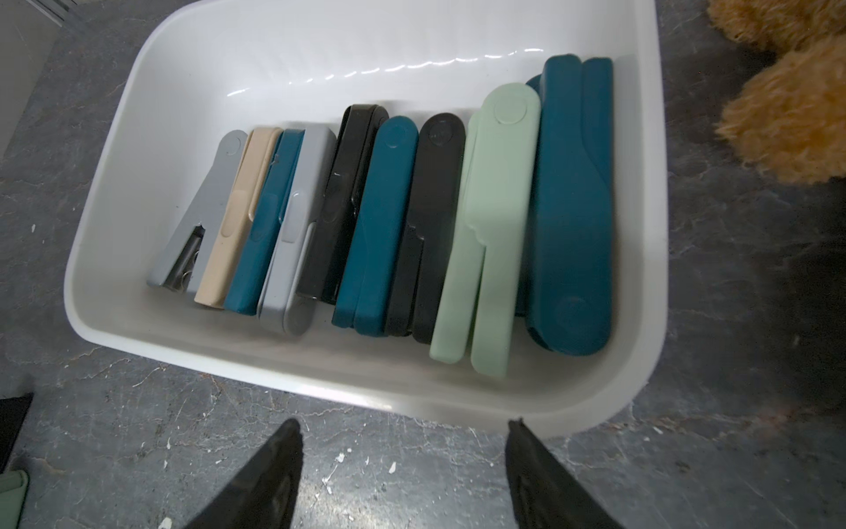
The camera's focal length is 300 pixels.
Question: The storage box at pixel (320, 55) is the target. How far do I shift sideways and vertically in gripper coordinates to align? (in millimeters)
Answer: 72 mm left; 122 mm up.

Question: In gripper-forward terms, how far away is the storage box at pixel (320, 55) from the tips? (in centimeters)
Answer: Approximately 22.2 cm.

